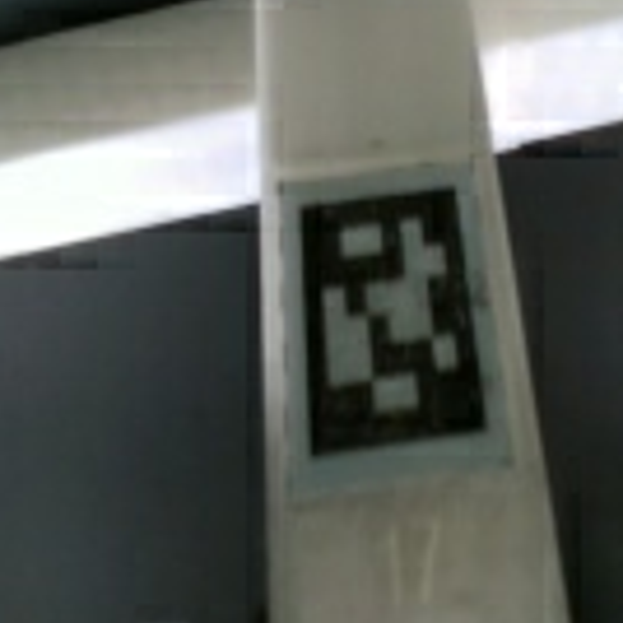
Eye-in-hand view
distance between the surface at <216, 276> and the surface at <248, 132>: 0.074m.
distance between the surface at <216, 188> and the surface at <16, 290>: 0.105m.
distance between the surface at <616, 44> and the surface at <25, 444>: 0.246m.
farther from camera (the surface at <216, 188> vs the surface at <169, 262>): The surface at <169, 262>.
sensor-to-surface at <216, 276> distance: 0.269m.
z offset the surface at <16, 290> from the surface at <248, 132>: 0.074m.
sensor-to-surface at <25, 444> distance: 0.315m.
